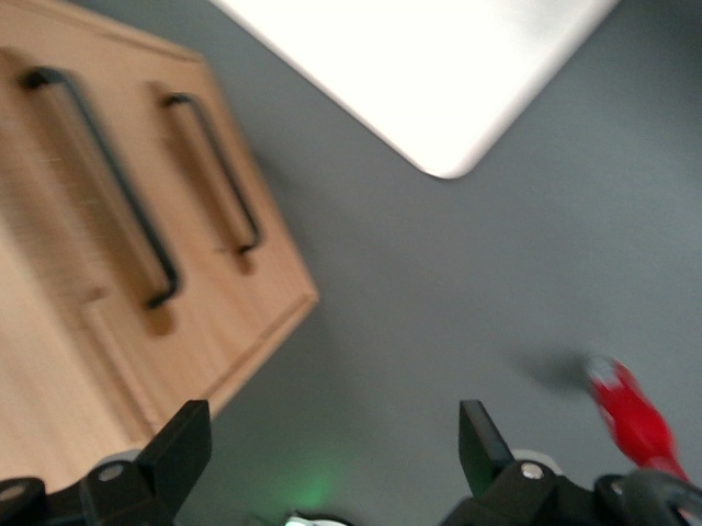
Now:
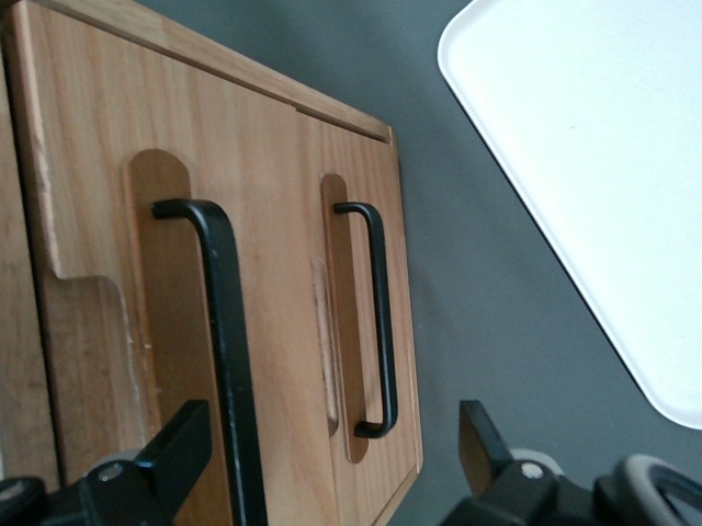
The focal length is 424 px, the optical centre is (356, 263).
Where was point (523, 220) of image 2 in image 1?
[307, 86]
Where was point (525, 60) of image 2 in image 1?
out of view
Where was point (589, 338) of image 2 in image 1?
[376, 149]
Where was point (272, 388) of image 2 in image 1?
[151, 209]
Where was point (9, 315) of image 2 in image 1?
out of view
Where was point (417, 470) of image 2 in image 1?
[314, 300]
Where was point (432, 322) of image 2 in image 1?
[279, 188]
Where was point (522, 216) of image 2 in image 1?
[305, 84]
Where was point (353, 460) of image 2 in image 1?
[242, 274]
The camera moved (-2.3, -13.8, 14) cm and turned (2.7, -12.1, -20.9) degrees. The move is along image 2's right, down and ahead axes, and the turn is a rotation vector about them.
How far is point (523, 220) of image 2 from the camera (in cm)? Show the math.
In image 1: (307, 86)
Lens distortion: small
Corrected for the turn = (307, 86) rotated by (-2.7, 12.1, 20.9) degrees = (458, 117)
Disparity in y = 117 − 220 = -103 px
Pixels from centre = 117 − 263 = -146 px
Depth = (focal length × move down − pixels from centre × move ahead) / disparity = (424 × (-13.8) − (-146) × 14) / (-103) = (-5851.2 − (-2044)) / (-103) = -3807.2 / (-103) = 37.0 cm
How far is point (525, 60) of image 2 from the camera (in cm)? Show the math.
In image 1: out of view, so can't triangulate
Depth ≈ 35.1 cm
